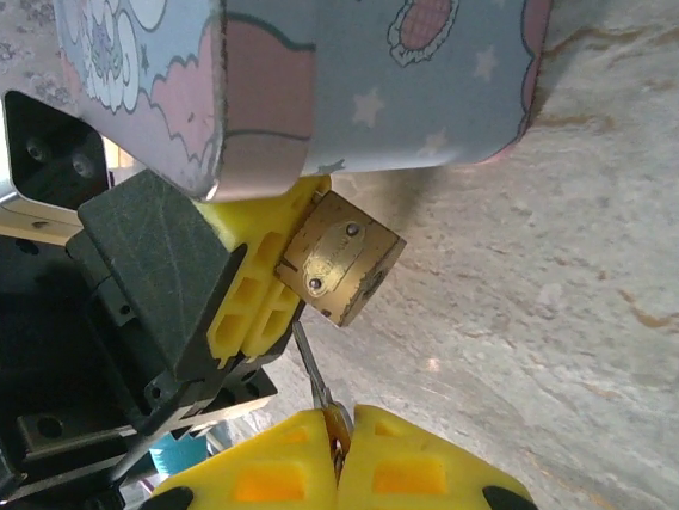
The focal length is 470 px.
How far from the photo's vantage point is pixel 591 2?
0.09 metres

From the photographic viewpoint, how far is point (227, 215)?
0.11 meters

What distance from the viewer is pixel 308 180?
12.2 cm

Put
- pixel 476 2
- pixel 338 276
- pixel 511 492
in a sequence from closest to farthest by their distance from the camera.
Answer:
pixel 511 492
pixel 476 2
pixel 338 276

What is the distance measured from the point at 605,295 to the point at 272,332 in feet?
0.30

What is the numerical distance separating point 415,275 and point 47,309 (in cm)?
10.6

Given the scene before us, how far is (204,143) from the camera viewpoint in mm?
66

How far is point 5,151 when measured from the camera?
150 millimetres

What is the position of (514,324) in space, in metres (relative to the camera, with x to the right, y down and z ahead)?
(0.045, 0.018, 0.119)

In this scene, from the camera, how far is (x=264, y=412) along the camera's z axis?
0.885 feet

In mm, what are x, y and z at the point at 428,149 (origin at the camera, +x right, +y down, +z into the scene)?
(17, -20, 91)

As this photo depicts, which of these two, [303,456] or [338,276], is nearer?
[303,456]

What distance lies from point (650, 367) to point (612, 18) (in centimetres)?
6.9

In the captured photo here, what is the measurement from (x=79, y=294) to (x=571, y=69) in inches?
5.43

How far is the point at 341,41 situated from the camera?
7.1 centimetres

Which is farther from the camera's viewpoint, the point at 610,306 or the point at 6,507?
the point at 6,507

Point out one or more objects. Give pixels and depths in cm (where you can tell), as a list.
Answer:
- padlock (340, 262): 11.5 cm
- key (312, 372)

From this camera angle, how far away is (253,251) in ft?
0.38
